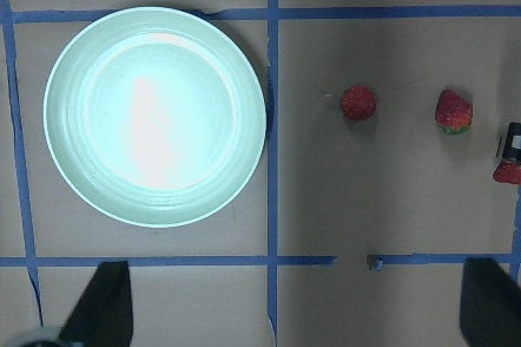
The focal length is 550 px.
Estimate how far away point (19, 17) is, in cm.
48.7
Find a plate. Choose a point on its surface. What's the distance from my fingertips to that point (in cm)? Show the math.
Where the fingertips would meet: at (295, 274), depth ~ 15.9 cm
Plate: at (156, 119), depth ~ 50.2 cm
Forward = object depth - fingertip depth = 50.2 - 15.9 = 34.3 cm
Right of the fingertips ~ -10.2 cm
Down from the fingertips ~ -5.8 cm
Straight-line distance = sqrt(forward**2 + right**2 + down**2) = sqrt(34.3**2 + (-10.2)**2 + (-5.8)**2) = 36.3 cm
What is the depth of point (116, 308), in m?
0.128
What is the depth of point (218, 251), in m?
0.537
